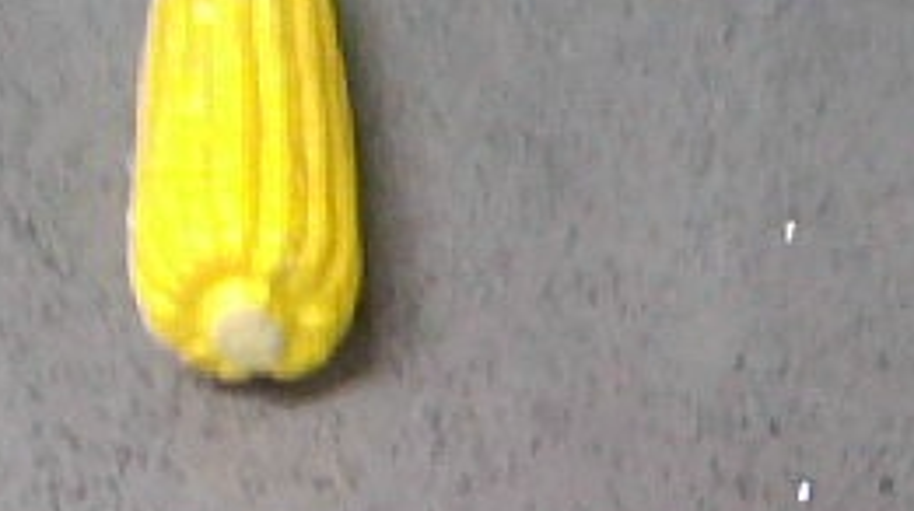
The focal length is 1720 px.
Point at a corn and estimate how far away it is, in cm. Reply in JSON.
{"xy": [243, 173], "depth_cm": 36.3}
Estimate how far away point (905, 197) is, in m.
0.421
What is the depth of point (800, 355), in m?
0.388
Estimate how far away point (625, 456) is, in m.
0.369
